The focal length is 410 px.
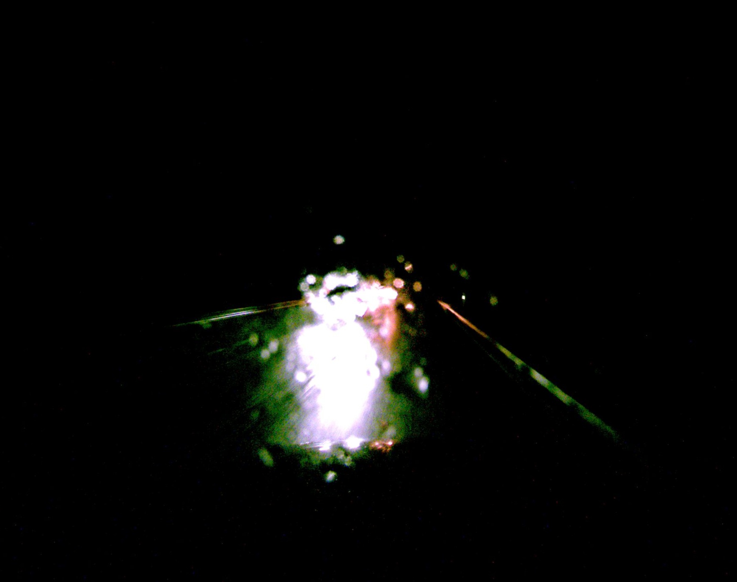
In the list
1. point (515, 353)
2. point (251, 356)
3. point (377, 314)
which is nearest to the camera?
point (515, 353)

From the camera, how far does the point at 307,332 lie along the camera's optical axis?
1332 centimetres

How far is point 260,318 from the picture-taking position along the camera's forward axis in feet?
55.1

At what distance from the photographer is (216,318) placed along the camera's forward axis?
12.9 meters

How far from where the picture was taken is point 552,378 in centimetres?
586

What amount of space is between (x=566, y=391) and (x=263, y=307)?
13566 mm

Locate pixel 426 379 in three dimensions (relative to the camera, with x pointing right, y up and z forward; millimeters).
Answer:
(944, -1414, 6636)

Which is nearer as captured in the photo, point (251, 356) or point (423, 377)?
point (423, 377)

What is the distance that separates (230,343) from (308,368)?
4.46 metres

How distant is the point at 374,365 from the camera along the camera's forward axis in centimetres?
770

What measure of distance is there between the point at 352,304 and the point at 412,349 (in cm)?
1001

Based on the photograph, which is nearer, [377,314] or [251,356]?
[251,356]

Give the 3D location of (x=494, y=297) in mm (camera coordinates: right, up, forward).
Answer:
(7410, -406, 23601)

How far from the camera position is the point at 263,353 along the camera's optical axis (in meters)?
9.47

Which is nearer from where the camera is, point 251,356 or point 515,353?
point 515,353

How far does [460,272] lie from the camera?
4555 cm

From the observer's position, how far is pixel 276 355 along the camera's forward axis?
30.8 ft

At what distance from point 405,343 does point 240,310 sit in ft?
23.8

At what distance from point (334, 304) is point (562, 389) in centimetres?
1448

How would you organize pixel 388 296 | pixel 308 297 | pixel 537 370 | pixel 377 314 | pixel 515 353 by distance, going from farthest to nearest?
pixel 388 296
pixel 308 297
pixel 377 314
pixel 515 353
pixel 537 370

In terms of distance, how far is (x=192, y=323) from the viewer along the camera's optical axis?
11.7 metres

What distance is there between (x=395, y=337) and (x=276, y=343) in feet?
10.5

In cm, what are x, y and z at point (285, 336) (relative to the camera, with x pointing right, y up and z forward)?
(-242, -132, 1241)
